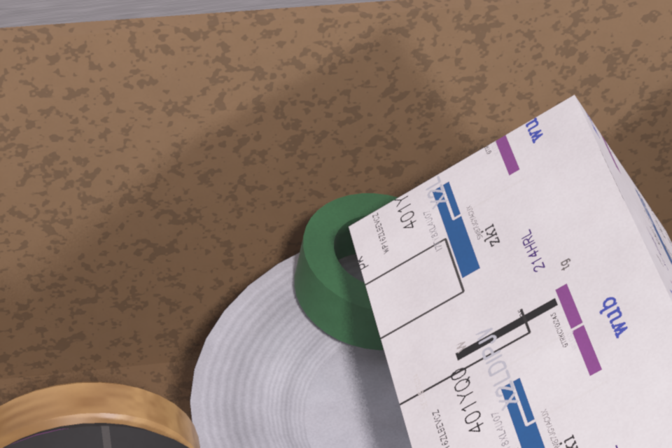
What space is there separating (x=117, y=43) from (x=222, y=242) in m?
0.104

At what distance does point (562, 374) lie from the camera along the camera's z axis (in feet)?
1.537

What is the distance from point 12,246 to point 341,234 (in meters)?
0.128

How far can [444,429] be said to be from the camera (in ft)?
1.569

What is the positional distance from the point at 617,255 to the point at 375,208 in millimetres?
142

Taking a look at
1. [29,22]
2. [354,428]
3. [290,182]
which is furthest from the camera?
[29,22]

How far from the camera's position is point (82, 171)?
64.0cm

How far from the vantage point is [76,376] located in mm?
712

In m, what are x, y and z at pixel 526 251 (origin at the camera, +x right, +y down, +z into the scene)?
(0.052, 0.008, 0.503)

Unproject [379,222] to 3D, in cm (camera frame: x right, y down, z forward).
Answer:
(1.3, 0.0, 54.2)

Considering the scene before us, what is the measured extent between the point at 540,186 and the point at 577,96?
148 millimetres

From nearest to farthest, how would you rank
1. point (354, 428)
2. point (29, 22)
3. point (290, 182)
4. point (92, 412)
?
1. point (92, 412)
2. point (354, 428)
3. point (290, 182)
4. point (29, 22)

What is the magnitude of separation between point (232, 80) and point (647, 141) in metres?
0.161

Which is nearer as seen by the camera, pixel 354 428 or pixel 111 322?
pixel 354 428

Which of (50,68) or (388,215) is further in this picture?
(50,68)

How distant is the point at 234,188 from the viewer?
2.161 feet

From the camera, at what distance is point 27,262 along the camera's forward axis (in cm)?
66.6

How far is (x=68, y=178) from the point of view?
0.641 metres

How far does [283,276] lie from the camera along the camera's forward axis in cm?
61.7

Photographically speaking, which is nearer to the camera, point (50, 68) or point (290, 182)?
point (50, 68)

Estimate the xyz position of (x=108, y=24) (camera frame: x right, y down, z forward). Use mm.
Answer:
(-74, -65, 601)

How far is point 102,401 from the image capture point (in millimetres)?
523

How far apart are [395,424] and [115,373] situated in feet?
0.556
